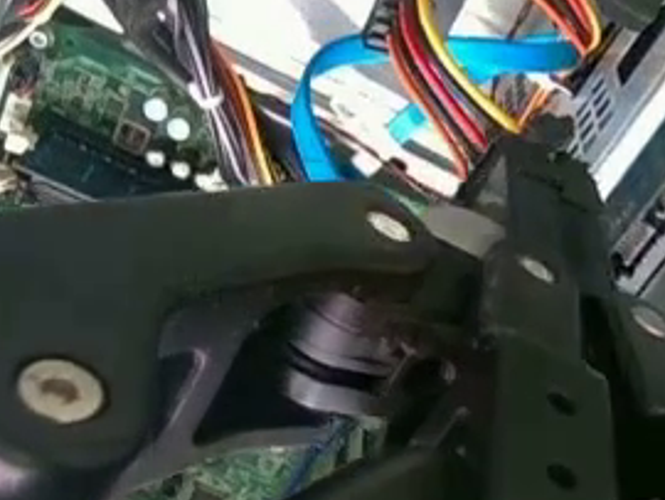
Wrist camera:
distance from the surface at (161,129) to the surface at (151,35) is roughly nine centimetres
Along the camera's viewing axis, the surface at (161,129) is thirty-five centimetres out.
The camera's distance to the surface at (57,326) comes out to eight centimetres.
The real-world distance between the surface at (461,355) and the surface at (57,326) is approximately four centimetres.
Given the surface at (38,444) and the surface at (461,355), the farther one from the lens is the surface at (461,355).
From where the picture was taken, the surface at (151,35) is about twenty-six centimetres away.
